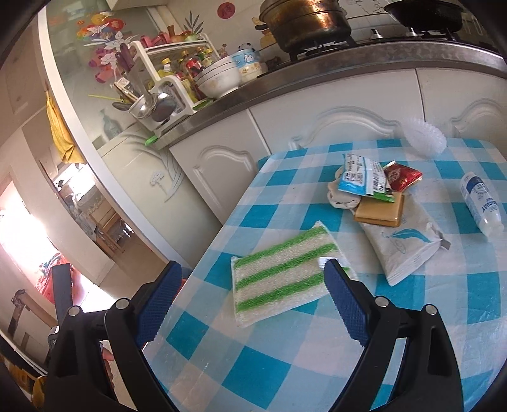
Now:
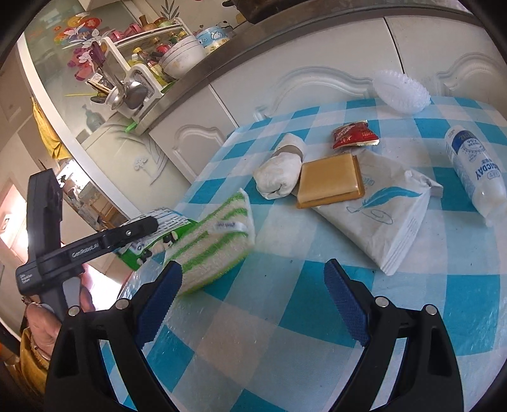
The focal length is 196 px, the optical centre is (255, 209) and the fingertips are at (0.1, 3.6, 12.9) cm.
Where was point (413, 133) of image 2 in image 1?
[435, 174]
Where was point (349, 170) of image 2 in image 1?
[396, 205]
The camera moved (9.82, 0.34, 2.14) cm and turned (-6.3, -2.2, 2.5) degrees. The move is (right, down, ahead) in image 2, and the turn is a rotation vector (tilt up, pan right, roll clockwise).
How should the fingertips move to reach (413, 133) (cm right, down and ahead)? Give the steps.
In image 1: (435, 174)
Lens distortion: too large to triangulate
Depth by eye ≈ 16.8 cm
Right of the camera ≈ 19.7 cm
Down from the camera ≈ -9.5 cm
Offset = (right, down, depth) - fingertips = (19.7, -9.5, 16.8) - (0.1, 3.6, 12.9) = (19.6, -13.1, 3.9) cm
Would closing now pinch that exact spot? no
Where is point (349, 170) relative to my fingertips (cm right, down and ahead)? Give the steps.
In image 1: (396, 205)
Lens distortion: too large to triangulate
Depth by eye ≈ 15.6 cm
Right of the camera ≈ 8.4 cm
Down from the camera ≈ -3.5 cm
Offset = (right, down, depth) - fingertips = (8.4, -3.5, 15.6) - (0.1, 3.6, 12.9) = (8.3, -7.1, 2.7) cm
Would closing now pinch that exact spot? no
